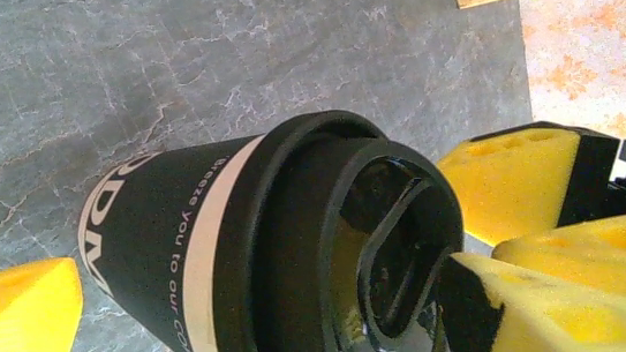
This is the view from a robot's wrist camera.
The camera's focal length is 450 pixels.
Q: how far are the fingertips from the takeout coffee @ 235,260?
0.7 centimeters
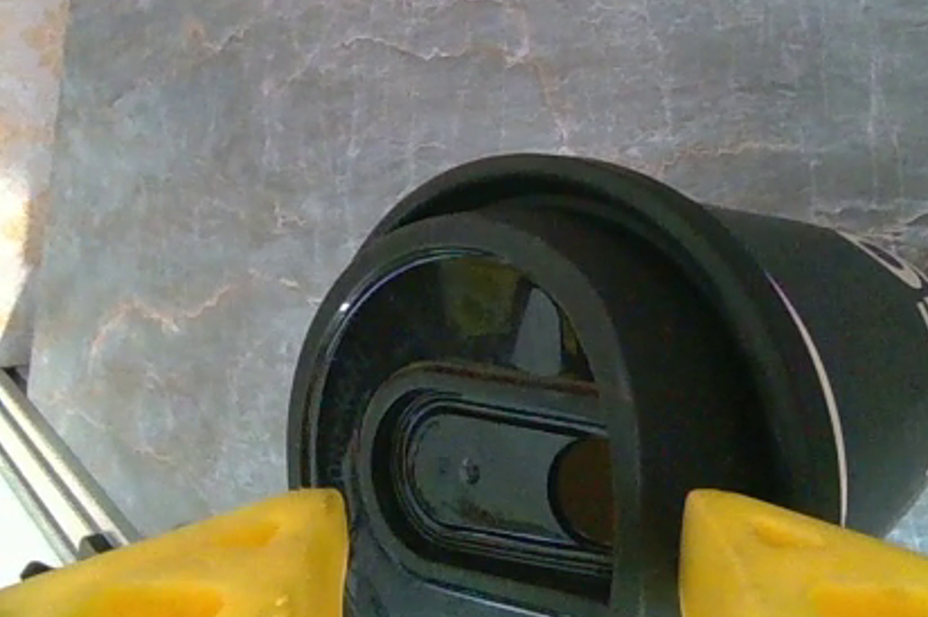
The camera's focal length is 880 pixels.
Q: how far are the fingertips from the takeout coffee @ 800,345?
4.3 centimeters
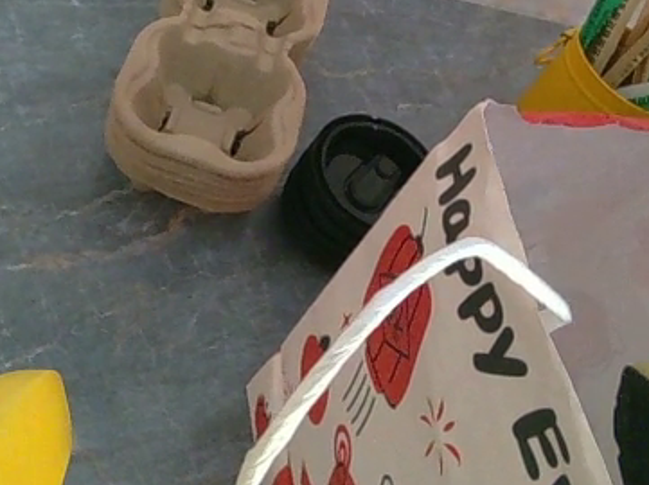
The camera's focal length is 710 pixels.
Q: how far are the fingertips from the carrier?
36.5 centimeters
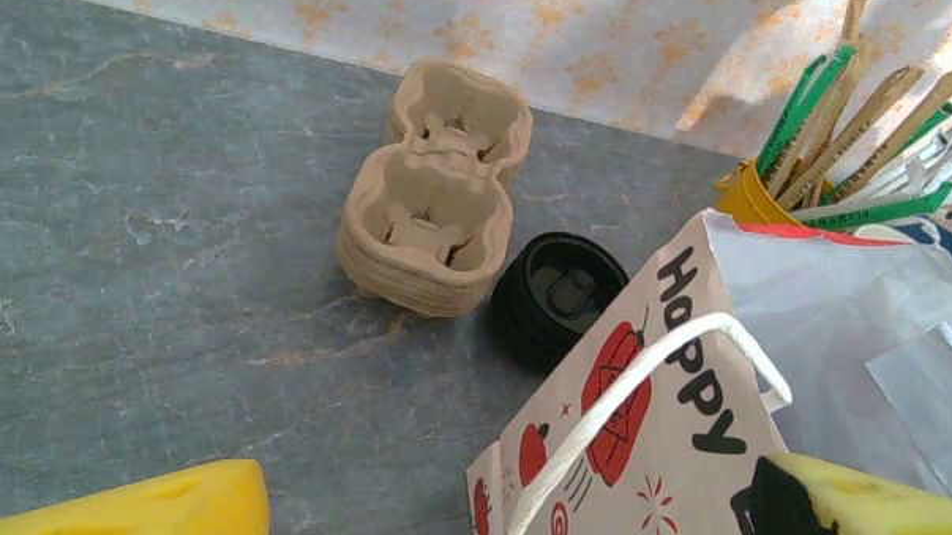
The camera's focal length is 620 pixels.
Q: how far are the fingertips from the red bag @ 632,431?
12.0 centimeters
